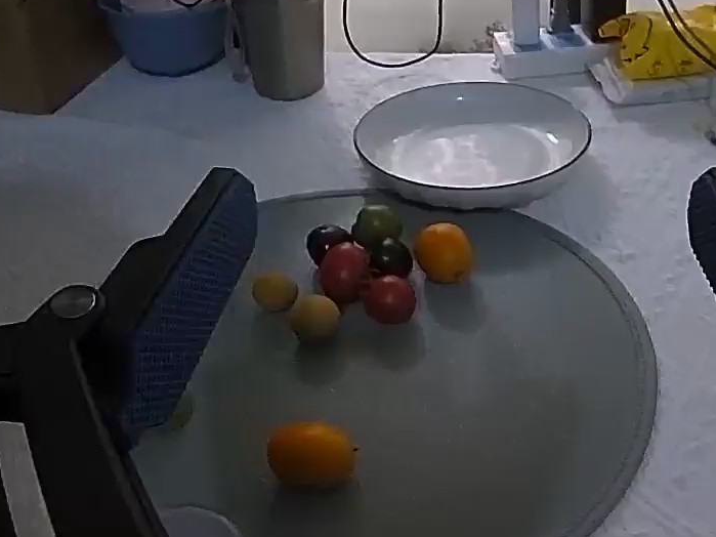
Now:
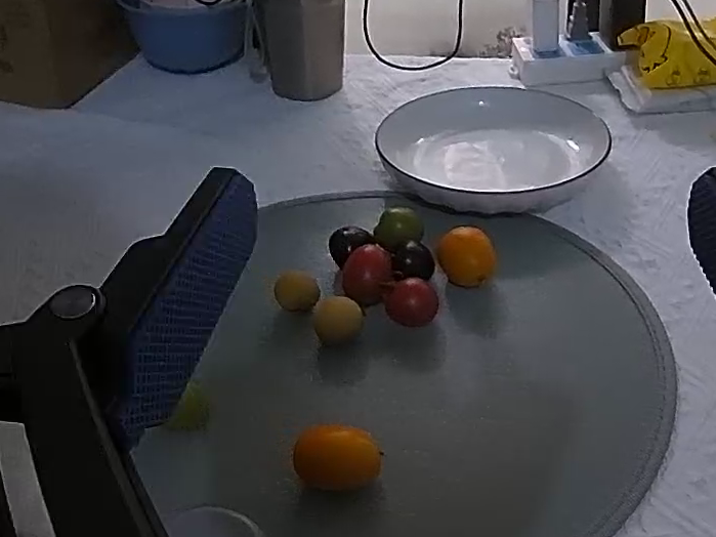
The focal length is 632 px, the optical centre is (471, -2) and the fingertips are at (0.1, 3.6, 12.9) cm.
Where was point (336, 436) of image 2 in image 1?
[311, 433]
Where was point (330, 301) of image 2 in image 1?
[308, 300]
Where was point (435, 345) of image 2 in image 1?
[414, 342]
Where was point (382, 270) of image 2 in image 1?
[359, 267]
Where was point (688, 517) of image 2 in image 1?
[669, 514]
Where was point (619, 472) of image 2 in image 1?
[599, 470]
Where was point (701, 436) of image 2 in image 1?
[681, 432]
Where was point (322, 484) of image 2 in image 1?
[297, 482]
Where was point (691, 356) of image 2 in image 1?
[672, 350]
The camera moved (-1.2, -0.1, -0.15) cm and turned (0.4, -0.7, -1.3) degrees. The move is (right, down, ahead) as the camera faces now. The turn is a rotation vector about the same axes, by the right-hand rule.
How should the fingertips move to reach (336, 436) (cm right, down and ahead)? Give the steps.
In image 1: (311, 433)
Lens distortion: too large to triangulate
Depth ≈ 20.8 cm
Right of the camera ≈ -5.5 cm
Down from the camera ≈ 17.9 cm
From the fingertips = (right, down, depth) - fingertips = (-5.5, 17.9, 20.8) - (0.1, 3.6, 12.9) = (-5.6, 14.3, 7.9) cm
If I closed now, would that point be between the fingertips? no
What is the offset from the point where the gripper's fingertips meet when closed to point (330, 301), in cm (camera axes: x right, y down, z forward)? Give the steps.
In image 1: (308, 300)
Lens distortion: too large to triangulate
Depth ≈ 30.0 cm
Right of the camera ≈ -7.5 cm
Down from the camera ≈ 16.0 cm
From the fingertips = (right, down, depth) - fingertips = (-7.5, 16.0, 30.0) - (0.1, 3.6, 12.9) = (-7.6, 12.4, 17.1) cm
If I closed now, would that point be between the fingertips? no
